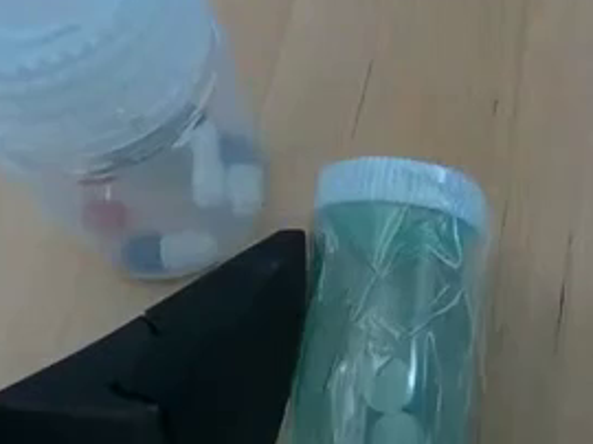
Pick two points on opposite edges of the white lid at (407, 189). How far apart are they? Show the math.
Real size ≈ 2.5 cm
Endpoints: (318, 176), (483, 201)
Size in pixels = √((483 - 318)² + (201 - 176)²) = 167 px
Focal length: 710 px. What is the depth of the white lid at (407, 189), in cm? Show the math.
Distance = focal length × real size / size in pixels = 710 × 2.5 / 167 = 10.6 cm
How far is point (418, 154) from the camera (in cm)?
12.0
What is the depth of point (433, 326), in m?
0.10
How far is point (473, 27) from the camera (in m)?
0.13
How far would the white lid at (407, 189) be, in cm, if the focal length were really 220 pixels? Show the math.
Distance = focal length × real size / size in pixels = 220 × 2.5 / 167 = 3.3 cm
